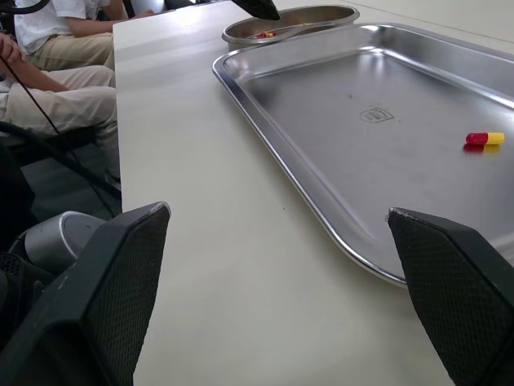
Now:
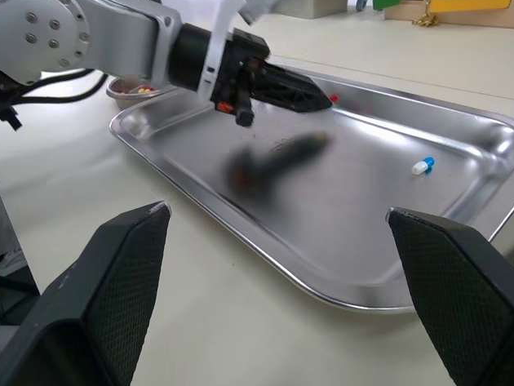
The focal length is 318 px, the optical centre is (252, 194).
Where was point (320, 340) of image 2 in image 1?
[343, 299]
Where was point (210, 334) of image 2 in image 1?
[242, 262]
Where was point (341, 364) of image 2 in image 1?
[356, 327]
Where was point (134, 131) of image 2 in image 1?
[233, 74]
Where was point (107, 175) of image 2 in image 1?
[201, 110]
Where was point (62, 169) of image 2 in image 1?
[167, 99]
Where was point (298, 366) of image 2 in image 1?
[312, 314]
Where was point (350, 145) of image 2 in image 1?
[456, 121]
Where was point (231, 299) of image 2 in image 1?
[272, 238]
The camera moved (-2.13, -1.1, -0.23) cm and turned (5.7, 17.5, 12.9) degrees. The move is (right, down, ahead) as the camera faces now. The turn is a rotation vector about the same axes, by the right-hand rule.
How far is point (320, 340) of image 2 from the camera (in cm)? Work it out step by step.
Match in image 1: (343, 299)
Lens distortion: small
With the camera's turn undone = (343, 299) rotated by (-5.7, -17.5, -12.9) degrees = (270, 317)
Parallax in x = 270 - 320 = -50 px
Pixels from centre = 270 - 252 = 18 px
Depth = (focal length · move right - pixels from centre · move ahead) / parallax = (318 · (-2.13) - 18 · (-0.23)) / (-50) = (-677.34 - (-4.14)) / (-50) = -673.2 / (-50) = 13.5 cm
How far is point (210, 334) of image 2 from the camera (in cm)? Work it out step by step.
Match in image 1: (242, 262)
Lens distortion: small
With the camera's turn undone = (242, 262) rotated by (-5.7, -17.5, -12.9) degrees = (161, 312)
Parallax in x = 161 - 210 = -49 px
Pixels from centre = 161 - 252 = -91 px
Depth = (focal length · move right - pixels from centre · move ahead) / parallax = (318 · (-2.13) - (-91) · (-0.23)) / (-49) = (-677.34 - 20.93) / (-49) = -698.27 / (-49) = 14.3 cm
